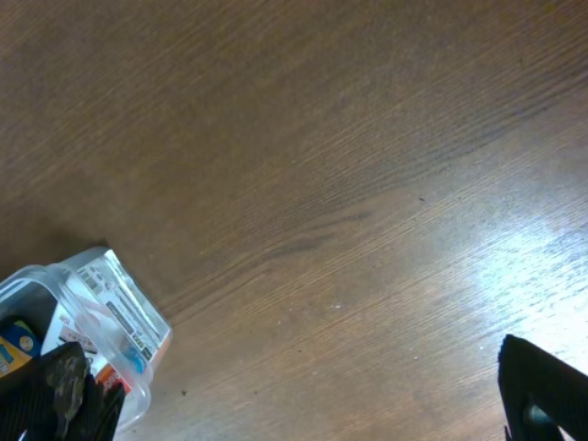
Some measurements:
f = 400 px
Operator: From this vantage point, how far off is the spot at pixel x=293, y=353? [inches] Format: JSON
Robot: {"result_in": 14.7}
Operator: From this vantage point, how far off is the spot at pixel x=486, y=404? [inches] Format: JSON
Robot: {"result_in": 14.9}
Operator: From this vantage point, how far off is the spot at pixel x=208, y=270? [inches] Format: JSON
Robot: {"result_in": 14.0}
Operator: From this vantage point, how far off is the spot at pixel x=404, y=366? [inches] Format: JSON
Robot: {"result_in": 14.6}
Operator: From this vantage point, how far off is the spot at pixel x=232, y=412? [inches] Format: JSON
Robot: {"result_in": 15.4}
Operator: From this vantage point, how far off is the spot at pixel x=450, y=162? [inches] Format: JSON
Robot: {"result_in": 12.9}
